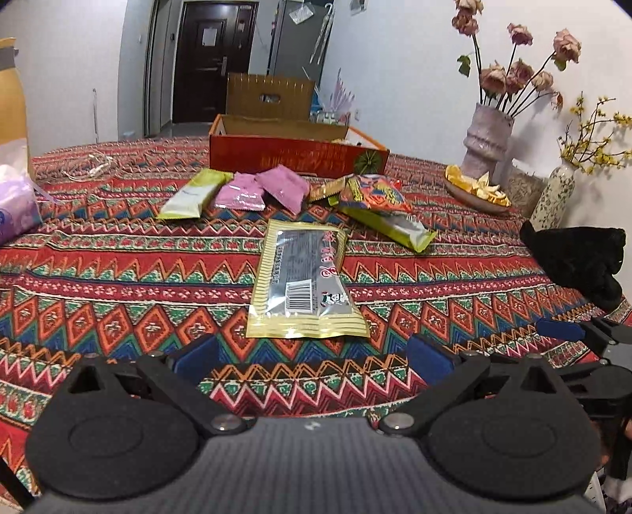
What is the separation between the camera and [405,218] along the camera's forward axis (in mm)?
388

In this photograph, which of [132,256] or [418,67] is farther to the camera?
[418,67]

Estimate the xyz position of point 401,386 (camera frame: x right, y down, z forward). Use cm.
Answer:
(6.3, 9.0, 19.6)

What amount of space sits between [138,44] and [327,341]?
3386 millimetres

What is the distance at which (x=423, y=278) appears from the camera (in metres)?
0.31

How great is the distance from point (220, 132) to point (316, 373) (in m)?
0.51

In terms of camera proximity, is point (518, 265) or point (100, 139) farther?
point (100, 139)

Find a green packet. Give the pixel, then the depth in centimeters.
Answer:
(395, 227), 35.3 centimeters

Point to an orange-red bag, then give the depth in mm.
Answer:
(375,194), 355 mm

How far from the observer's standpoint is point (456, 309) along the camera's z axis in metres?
0.28

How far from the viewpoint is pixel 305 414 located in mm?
169

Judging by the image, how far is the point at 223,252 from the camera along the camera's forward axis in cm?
29.1

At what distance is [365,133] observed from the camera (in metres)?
1.74

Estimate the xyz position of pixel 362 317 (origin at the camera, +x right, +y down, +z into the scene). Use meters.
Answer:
(0.038, 0.043, 0.230)

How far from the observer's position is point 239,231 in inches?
12.91

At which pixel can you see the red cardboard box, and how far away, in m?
[296, 158], 0.479 m

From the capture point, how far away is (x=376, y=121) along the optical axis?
5.251ft

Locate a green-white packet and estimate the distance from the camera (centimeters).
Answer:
(194, 194), 34.6 centimeters

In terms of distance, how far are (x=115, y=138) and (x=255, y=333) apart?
2.84 m

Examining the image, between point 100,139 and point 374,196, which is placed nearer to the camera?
point 374,196

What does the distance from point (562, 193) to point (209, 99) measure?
468.7 centimetres
